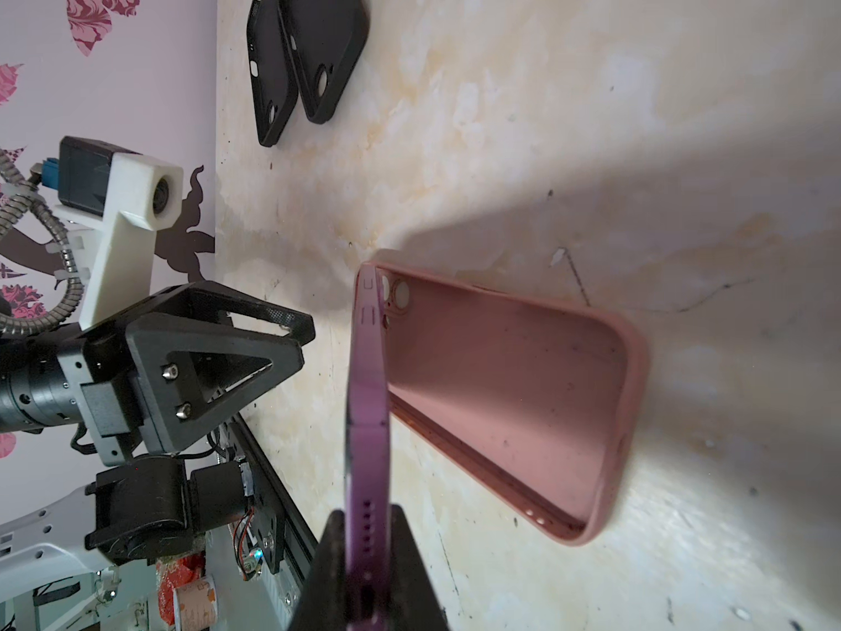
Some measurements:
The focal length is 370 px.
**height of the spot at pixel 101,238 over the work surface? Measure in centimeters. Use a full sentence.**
Relative to the work surface, the height of the spot at pixel 101,238 is 13.6 cm.

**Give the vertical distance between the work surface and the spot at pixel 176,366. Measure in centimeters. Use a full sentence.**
The spot at pixel 176,366 is 10.6 cm above the work surface.

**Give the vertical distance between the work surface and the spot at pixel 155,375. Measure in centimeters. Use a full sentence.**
The spot at pixel 155,375 is 11.6 cm above the work surface.

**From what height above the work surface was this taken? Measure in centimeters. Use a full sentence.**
The camera is 12.9 cm above the work surface.

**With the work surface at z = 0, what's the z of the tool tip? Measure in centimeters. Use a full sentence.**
The fingertips are 7.9 cm off the work surface.

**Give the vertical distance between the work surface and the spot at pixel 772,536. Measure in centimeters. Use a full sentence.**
The spot at pixel 772,536 is 0.0 cm above the work surface.

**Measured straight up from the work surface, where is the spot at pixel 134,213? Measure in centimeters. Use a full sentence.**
Relative to the work surface, the height of the spot at pixel 134,213 is 12.2 cm.

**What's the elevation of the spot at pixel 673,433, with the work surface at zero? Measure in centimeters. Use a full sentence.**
Measured up from the work surface, the spot at pixel 673,433 is at 0.0 cm.

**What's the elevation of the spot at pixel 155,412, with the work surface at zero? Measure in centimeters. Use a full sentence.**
The spot at pixel 155,412 is 11.6 cm above the work surface.

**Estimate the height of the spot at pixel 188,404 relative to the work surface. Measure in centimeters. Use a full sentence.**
The spot at pixel 188,404 is 10.0 cm above the work surface.

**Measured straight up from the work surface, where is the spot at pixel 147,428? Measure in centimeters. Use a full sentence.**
Relative to the work surface, the height of the spot at pixel 147,428 is 11.9 cm.

